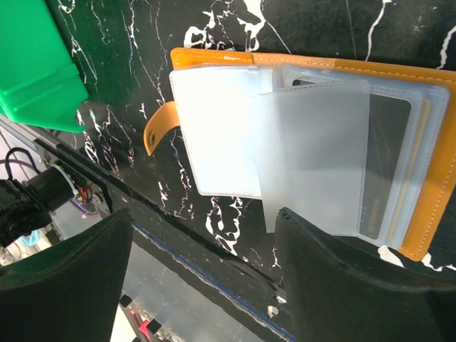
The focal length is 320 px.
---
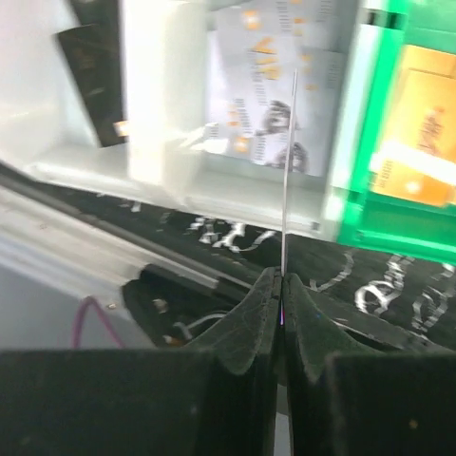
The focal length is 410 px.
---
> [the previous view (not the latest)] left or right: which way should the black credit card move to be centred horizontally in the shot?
Left.
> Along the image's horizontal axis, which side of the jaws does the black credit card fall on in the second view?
Left.
